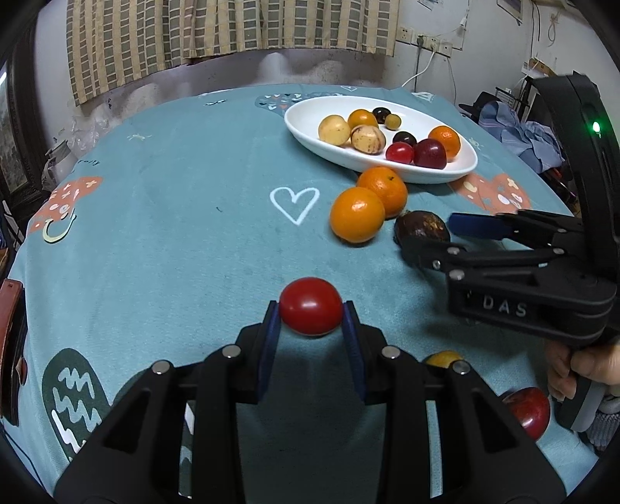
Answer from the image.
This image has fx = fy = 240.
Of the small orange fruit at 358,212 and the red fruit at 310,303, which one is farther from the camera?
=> The small orange fruit.
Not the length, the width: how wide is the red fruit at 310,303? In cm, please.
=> 3.2 centimeters.
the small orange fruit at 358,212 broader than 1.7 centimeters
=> Yes.
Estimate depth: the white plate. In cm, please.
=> 28.8 centimeters.
